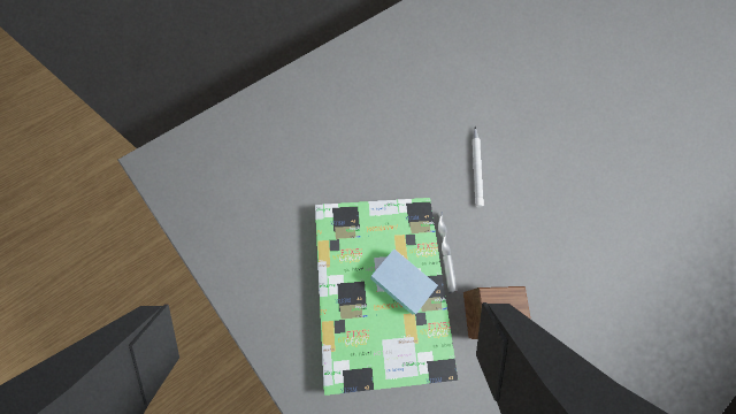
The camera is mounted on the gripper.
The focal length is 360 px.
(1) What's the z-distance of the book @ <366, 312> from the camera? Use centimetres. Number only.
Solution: 40.9
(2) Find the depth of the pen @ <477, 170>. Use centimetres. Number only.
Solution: 48.9
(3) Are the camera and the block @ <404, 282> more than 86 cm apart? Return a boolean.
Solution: False
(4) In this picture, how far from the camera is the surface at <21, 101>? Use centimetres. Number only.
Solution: 126.5
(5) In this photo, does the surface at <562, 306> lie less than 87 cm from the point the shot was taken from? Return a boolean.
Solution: True
